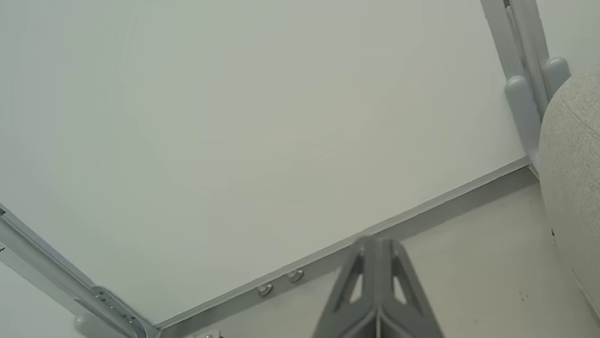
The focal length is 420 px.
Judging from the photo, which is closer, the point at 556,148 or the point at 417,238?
the point at 556,148

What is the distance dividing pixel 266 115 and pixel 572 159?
489mm

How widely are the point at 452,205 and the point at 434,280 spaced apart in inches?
6.90

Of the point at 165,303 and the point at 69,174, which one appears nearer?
the point at 69,174

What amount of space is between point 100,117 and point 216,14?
26.7cm

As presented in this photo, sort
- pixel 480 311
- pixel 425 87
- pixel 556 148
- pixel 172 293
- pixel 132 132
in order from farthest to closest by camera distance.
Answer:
pixel 172 293, pixel 132 132, pixel 425 87, pixel 480 311, pixel 556 148

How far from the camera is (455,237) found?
0.745 meters

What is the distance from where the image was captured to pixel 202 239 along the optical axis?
850 millimetres

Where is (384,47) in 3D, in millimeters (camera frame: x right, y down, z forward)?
(133, -186, 648)

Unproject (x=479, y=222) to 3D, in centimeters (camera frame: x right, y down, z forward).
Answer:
(33.9, 10.0, 73.6)

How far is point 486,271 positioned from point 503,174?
0.193m

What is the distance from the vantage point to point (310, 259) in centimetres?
85.6

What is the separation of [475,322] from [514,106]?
356 mm

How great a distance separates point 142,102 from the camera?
72.8 cm

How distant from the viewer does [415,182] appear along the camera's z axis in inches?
29.53

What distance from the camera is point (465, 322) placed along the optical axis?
1.921ft

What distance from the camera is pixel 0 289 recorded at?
2.405ft

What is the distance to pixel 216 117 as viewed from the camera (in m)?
0.729

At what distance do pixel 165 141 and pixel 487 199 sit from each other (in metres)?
0.601

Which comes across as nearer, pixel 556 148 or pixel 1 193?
pixel 556 148

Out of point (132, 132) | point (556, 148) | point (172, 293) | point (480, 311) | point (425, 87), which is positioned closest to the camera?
point (556, 148)

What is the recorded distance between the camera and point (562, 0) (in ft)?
1.904

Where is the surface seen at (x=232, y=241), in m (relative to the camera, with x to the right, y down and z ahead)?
(-0.133, 0.146, 0.847)
